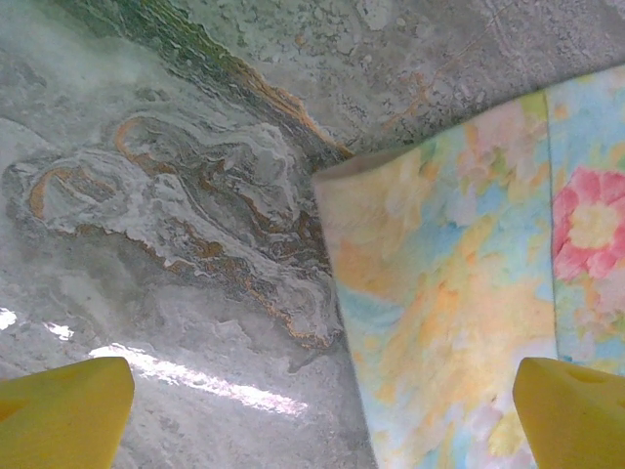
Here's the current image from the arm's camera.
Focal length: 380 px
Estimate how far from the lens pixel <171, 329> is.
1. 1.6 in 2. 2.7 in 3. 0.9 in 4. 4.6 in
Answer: 4
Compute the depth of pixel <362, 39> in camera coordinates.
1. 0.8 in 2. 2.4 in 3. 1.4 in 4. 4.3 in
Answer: 4
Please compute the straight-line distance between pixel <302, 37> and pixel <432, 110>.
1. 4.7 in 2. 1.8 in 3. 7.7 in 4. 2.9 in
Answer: 2
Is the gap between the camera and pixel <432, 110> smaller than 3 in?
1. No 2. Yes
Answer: 1
